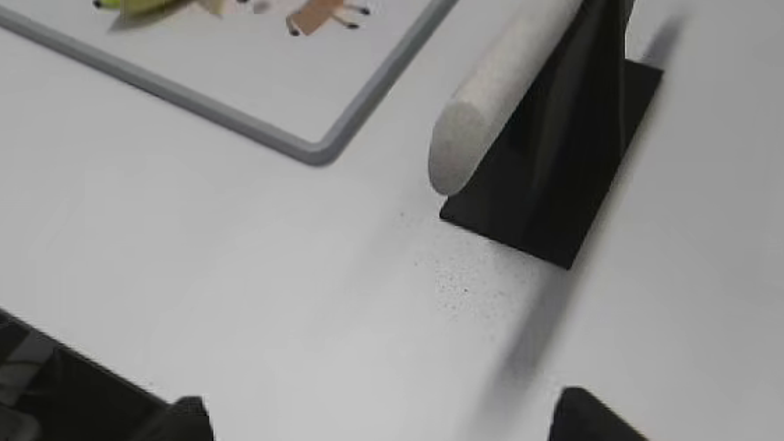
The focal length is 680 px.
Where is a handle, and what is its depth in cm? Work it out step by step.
Location: (508, 85)
Endpoints: (473, 67), (520, 98)
Size in pixels = √((520 - 473)² + (98 - 67)²) = 56 px
Physical size ≈ 2.1 cm
Depth = focal length × physical size / size in pixels = 680 × 2.1 / 56 = 25.5 cm
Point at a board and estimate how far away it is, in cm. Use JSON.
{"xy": [307, 134], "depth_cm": 41.8}
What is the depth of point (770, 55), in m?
0.43
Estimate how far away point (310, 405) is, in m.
0.34
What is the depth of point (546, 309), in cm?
35.9
